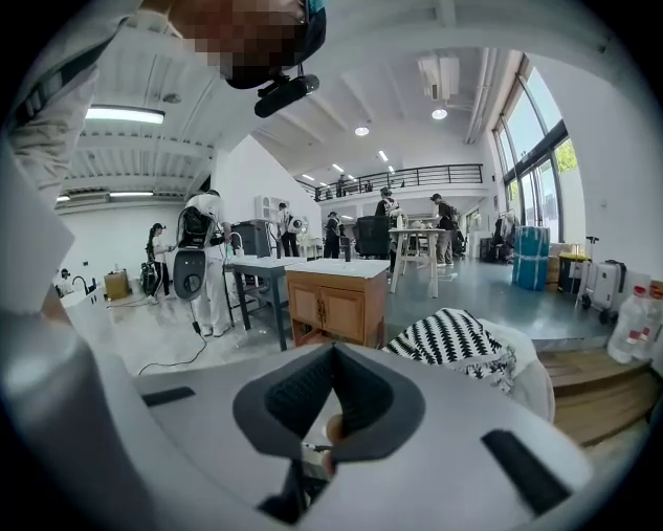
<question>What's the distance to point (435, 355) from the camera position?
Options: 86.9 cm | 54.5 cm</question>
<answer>54.5 cm</answer>
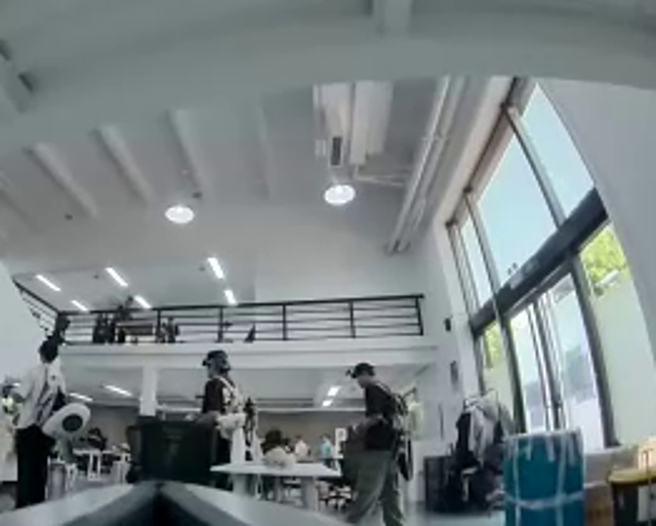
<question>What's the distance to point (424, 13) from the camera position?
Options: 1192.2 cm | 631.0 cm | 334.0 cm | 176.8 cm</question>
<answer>176.8 cm</answer>
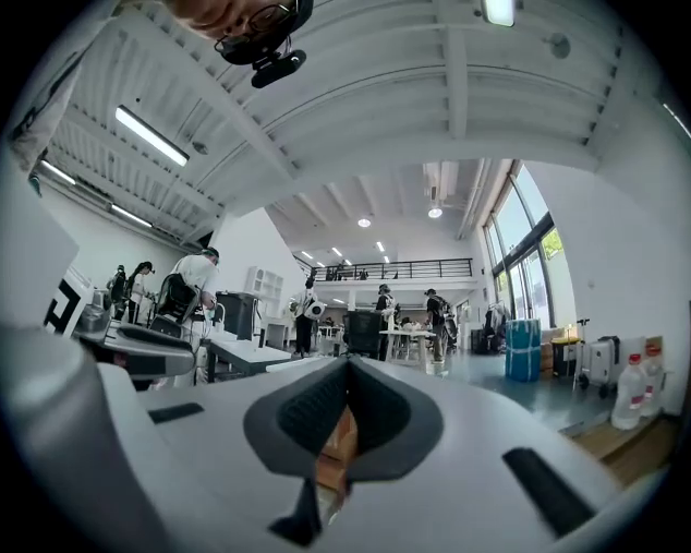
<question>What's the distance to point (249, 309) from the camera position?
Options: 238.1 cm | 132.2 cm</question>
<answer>238.1 cm</answer>
